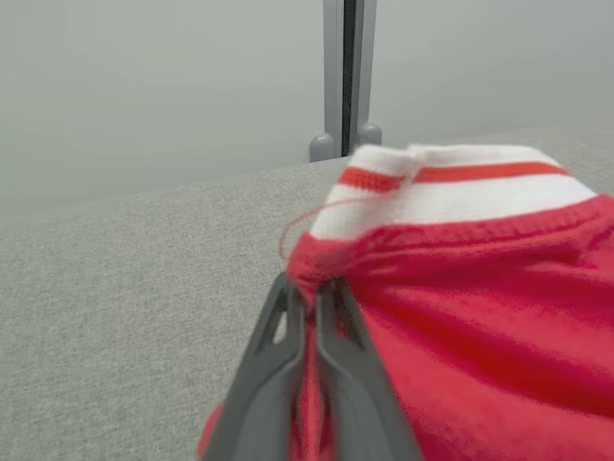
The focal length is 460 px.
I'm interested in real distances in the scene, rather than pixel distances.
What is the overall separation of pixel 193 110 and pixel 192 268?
40.9 cm

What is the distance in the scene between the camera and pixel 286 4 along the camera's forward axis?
1.900 feet

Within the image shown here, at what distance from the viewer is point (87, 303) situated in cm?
24.1

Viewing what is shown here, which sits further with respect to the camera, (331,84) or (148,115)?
(331,84)

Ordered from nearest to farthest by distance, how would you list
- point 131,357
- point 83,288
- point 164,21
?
point 131,357 → point 83,288 → point 164,21

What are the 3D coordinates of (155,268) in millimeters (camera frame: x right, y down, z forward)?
(-86, 22, 261)

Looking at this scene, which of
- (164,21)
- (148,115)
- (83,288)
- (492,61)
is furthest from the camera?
(492,61)

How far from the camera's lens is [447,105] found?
736 mm

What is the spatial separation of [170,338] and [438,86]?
0.631m

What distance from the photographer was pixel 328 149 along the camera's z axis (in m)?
0.699

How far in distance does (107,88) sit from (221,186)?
0.318m

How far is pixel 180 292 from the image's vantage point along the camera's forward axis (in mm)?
241

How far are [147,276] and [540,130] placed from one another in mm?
357

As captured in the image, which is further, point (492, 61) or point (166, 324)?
point (492, 61)

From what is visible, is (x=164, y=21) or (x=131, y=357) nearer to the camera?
(x=131, y=357)

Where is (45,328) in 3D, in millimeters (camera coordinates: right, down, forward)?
(-132, 49, 227)

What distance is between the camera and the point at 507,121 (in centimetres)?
78.2

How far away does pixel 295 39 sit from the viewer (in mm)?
606

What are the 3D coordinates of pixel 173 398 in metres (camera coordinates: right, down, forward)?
(-0.056, 0.070, 0.187)

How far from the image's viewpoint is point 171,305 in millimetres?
234

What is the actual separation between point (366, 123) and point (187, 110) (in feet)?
0.894

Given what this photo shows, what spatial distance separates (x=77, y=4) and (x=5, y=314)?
41.4 cm

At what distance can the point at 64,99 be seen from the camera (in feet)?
1.839
